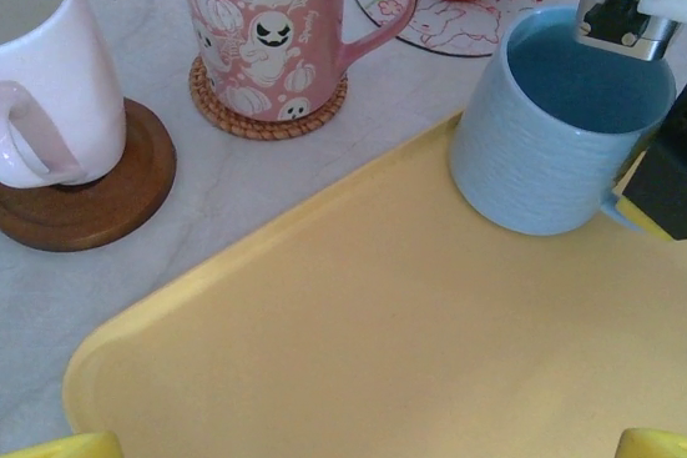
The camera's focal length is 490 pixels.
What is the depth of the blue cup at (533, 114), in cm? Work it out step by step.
Physical size ≈ 8.5 cm
Edge pixels: (478, 83), (624, 166)
Size in pixels = √((624 - 478)² + (166 - 83)²) = 168 px
Depth = focal length · physical size / size in pixels = 490 · 8.5 / 168 = 24.8 cm
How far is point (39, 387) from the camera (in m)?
0.24
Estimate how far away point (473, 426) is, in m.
0.25
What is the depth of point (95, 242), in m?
0.27
